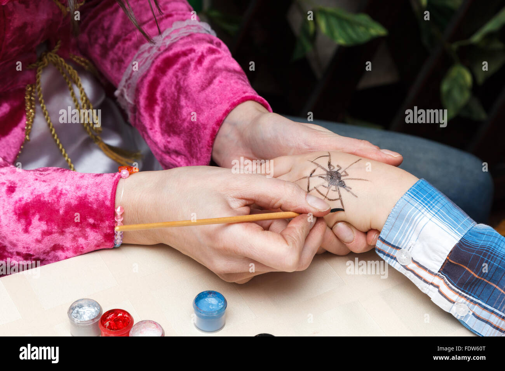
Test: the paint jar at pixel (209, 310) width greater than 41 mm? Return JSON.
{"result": false}

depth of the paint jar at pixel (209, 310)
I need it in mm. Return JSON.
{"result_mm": 521}

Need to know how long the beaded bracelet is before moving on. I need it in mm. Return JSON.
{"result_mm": 68}

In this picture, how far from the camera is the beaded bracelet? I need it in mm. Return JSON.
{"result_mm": 589}

